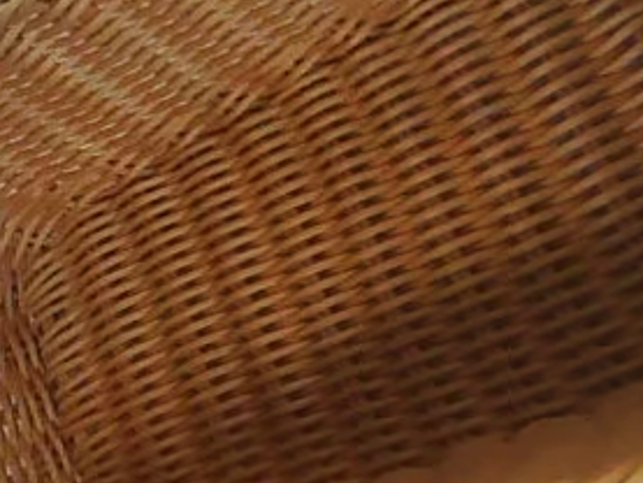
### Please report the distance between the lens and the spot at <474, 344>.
12.2in

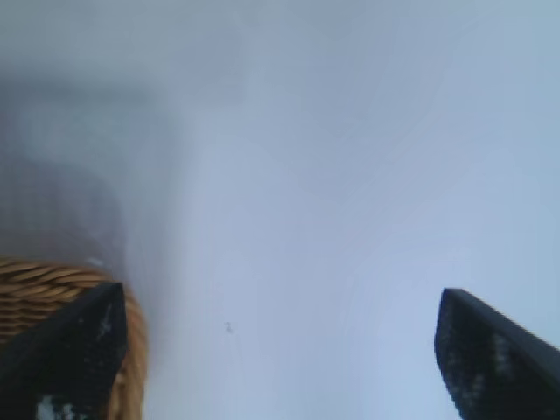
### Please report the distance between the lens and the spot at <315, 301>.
11.7in

